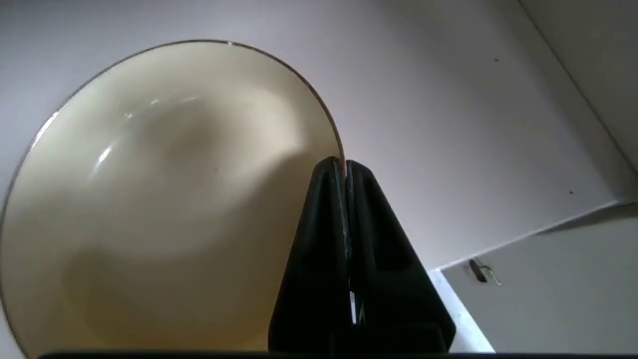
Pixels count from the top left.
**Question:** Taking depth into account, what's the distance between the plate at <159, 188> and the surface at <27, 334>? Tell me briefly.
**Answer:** Looks like 7.6 centimeters.

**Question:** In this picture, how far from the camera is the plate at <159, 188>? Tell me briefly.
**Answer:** Its depth is about 16.4 centimeters.

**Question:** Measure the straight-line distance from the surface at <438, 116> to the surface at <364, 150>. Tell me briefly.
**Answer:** Around 4.2 centimeters, point to point.

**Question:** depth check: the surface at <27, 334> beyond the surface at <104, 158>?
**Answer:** Nope.

